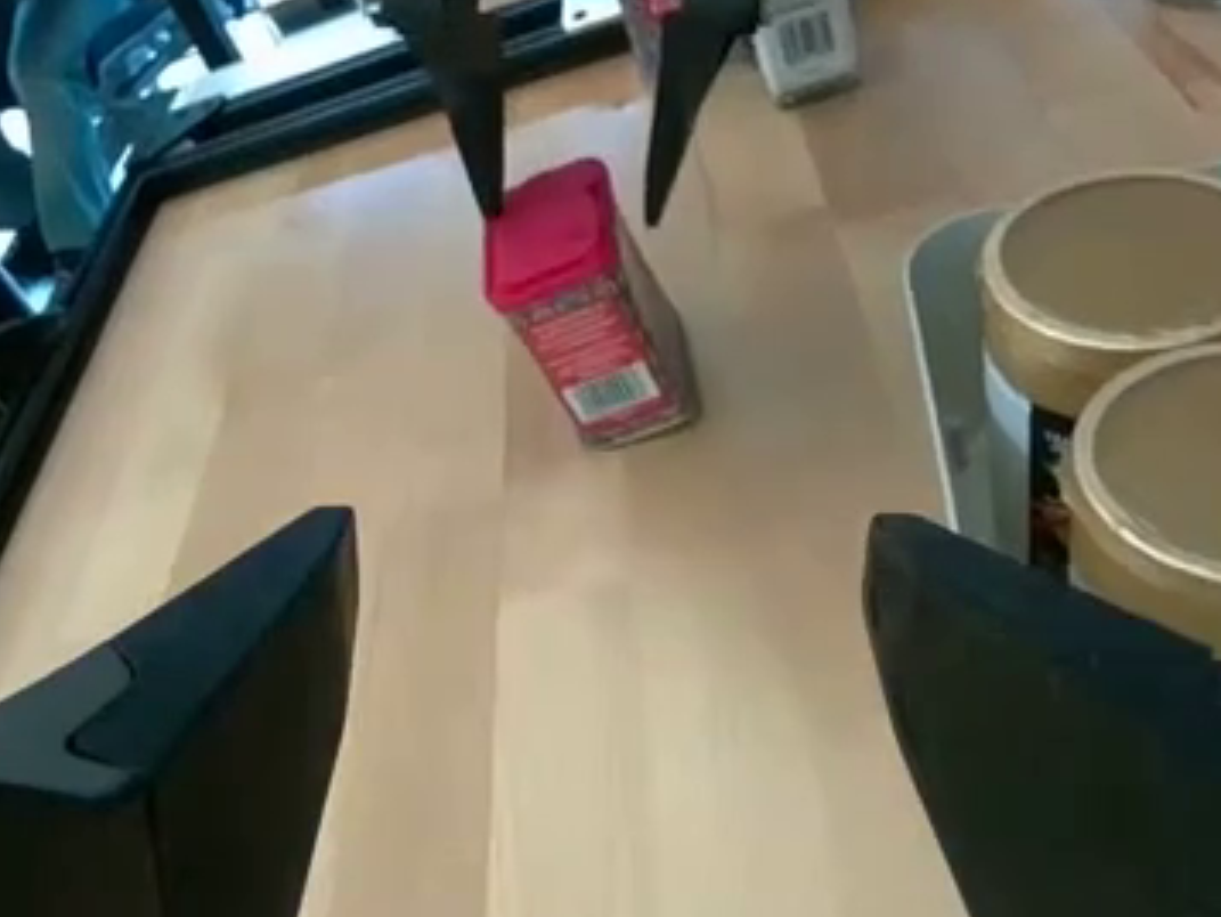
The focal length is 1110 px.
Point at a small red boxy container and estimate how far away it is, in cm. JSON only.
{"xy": [576, 289], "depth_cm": 35.6}
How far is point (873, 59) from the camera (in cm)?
52.4
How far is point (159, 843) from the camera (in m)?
0.062
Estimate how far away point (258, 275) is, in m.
0.588
